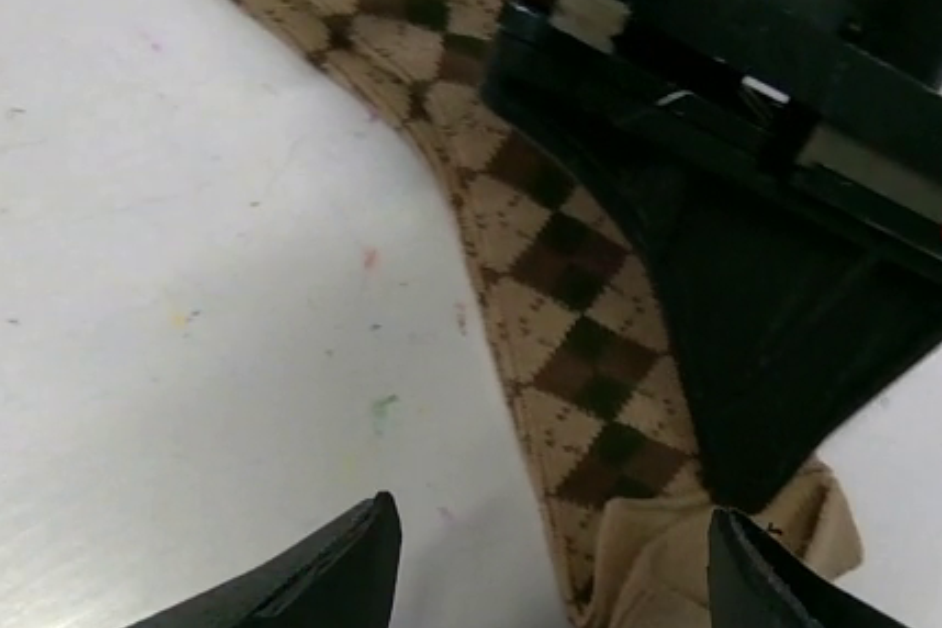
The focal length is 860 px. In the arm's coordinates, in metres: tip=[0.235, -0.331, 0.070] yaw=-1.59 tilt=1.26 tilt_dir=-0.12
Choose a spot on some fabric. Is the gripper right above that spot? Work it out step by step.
Fabric: pixel (391, 1)
Going straight down, the gripper lands at: (482, 581)
Offset right in the image ≈ -0.037 m
Offset up in the image ≈ 0.152 m
Image right, in the arm's axes = (cos(yaw), sin(yaw)) = (cos(-1.59), sin(-1.59)) = (-0.019, -1.000)
Image up, in the arm's axes = (-sin(yaw), cos(yaw)) = (1.000, -0.019)
Move = offset right * image right + offset up * image up = -0.037 * (-0.019, -1.000) + 0.152 * (1.000, -0.019) = (0.153, 0.034) m
New position = tip + move = (0.235, -0.331) + (0.153, 0.034) = (0.388, -0.297) m
Length of the move = sqrt(0.153^2 + 0.034^2) = 0.157 m
Lined up (within 0.02 m)? 0.157 >= 0.02, so no
